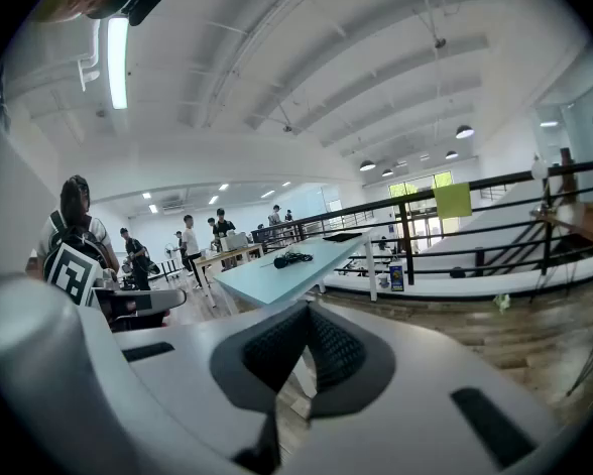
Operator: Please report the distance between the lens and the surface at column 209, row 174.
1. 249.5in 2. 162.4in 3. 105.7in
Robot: 3.
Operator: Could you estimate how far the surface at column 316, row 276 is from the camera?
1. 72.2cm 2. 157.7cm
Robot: 1.
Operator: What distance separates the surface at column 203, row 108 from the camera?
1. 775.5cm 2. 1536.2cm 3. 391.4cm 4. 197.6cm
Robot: 4.
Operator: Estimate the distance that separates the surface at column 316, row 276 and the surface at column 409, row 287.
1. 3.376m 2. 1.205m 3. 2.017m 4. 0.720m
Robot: 2.
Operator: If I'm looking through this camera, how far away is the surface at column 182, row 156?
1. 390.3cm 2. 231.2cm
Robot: 2.
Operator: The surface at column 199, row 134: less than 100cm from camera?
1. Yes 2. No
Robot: 2.
